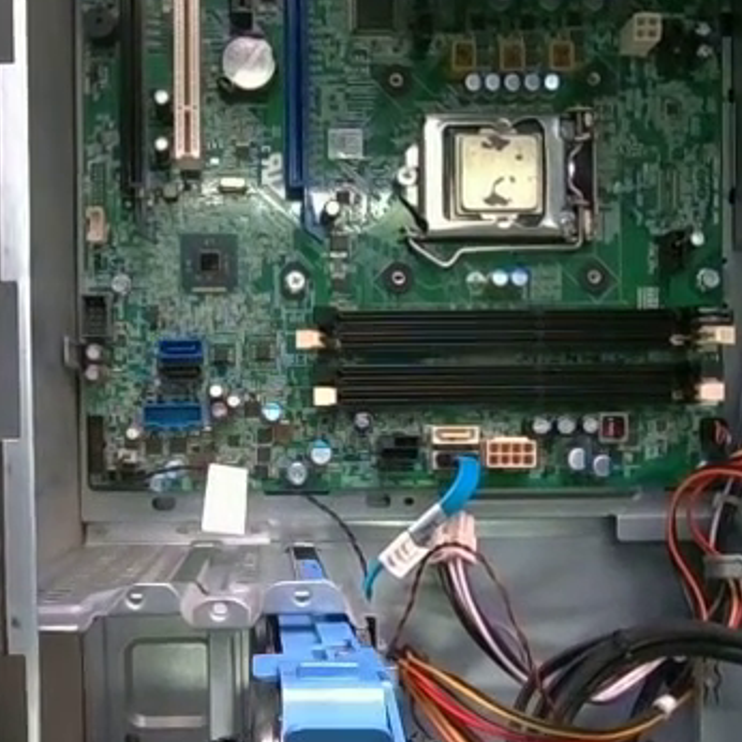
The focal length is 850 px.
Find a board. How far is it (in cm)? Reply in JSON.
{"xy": [219, 256], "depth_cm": 32.3}
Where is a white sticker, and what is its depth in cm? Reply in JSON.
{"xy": [224, 490], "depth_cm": 27.4}
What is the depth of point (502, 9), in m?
0.321
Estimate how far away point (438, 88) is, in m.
0.322
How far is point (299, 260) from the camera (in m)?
0.323
